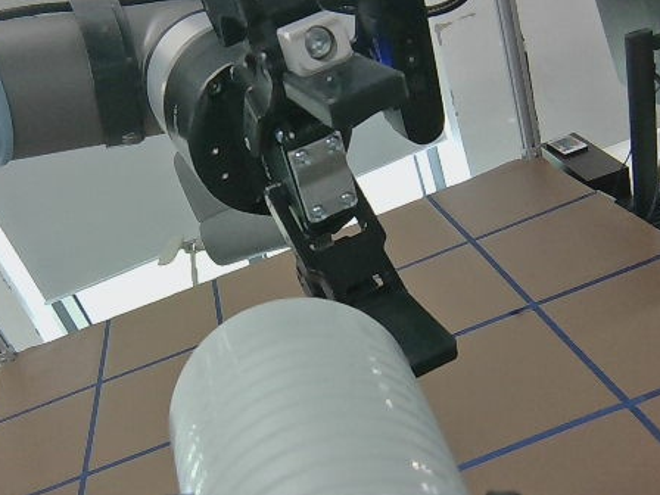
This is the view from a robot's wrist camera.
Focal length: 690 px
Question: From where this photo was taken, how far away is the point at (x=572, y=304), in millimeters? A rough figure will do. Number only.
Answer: 1000

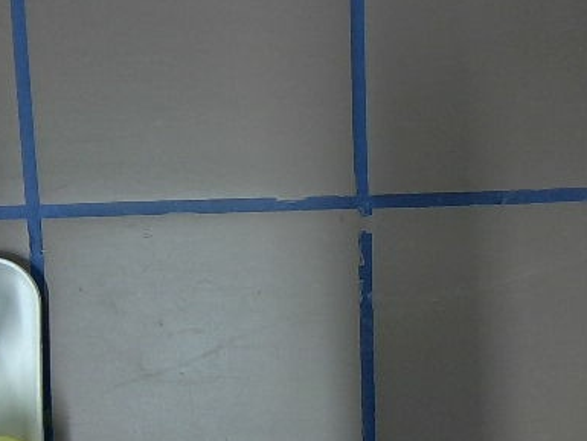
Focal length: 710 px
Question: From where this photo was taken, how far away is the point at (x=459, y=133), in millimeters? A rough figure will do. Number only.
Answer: 508

